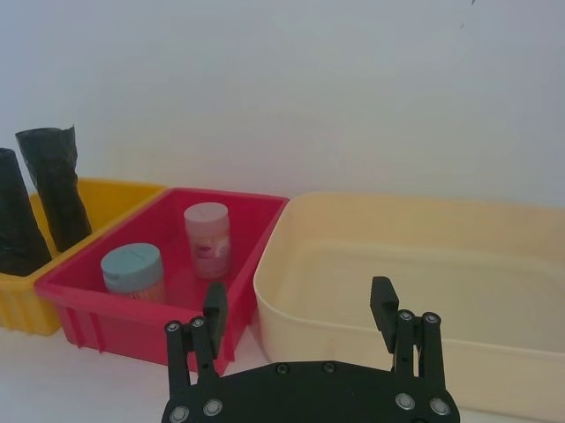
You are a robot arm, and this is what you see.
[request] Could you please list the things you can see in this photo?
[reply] There are yellow, red and cream bins, two lidded containers, two black wrapped items and a black gripper.
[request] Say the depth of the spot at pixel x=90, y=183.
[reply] The depth of the spot at pixel x=90, y=183 is 527 mm.
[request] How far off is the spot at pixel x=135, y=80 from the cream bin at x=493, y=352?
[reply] Taking depth into account, the cream bin at x=493, y=352 and the spot at pixel x=135, y=80 are 555 mm apart.
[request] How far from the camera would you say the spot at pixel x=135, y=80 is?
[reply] Relative to the camera, the spot at pixel x=135, y=80 sits at a depth of 528 mm.
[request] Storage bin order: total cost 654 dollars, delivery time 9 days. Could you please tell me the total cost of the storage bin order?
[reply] 654 dollars.
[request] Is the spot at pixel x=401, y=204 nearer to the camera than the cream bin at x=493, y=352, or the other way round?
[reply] Of the cream bin at x=493, y=352 and the spot at pixel x=401, y=204, nearest the camera position is the cream bin at x=493, y=352.
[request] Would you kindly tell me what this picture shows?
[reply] A black two-fingered gripper faces a row of open bins on a white surface, some holding items and the cream one looking empty.
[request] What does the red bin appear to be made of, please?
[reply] Plastic, it seems.
